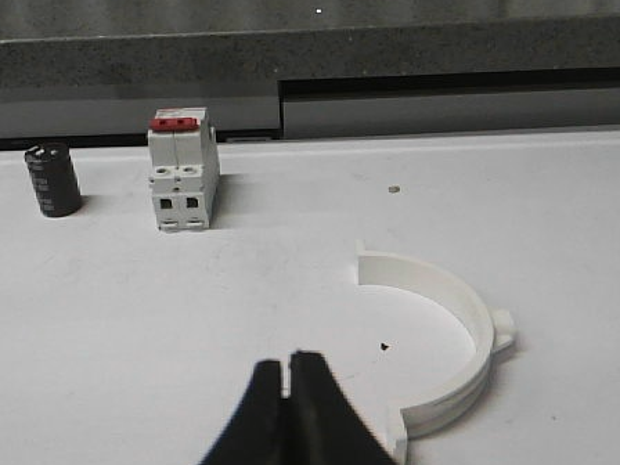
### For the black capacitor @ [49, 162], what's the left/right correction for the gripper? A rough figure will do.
17 cm to the left.

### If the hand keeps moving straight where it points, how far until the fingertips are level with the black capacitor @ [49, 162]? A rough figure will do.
Approx. 35 cm.

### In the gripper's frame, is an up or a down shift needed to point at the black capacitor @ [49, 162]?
Down.

